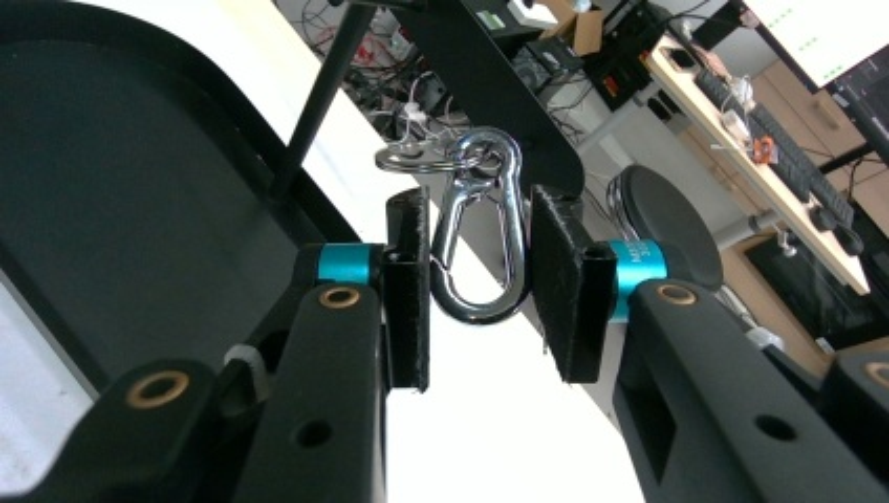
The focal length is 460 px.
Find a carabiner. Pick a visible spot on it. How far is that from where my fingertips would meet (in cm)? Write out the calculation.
Where the fingertips would meet: pixel (480, 277), depth ~ 11.2 cm
Carabiner: pixel (470, 183), depth ~ 11.4 cm
Forward = object depth - fingertip depth = 11.4 - 11.2 = 0.2 cm
Right of the fingertips ~ -0.2 cm
Down from the fingertips ~ -2.3 cm
Straight-line distance = sqrt(forward**2 + right**2 + down**2) = sqrt(0.2**2 + (-0.2)**2 + (-2.3)**2) = 2.3 cm
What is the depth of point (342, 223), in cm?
29.2
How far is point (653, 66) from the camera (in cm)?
106.7
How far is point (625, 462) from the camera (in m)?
0.370
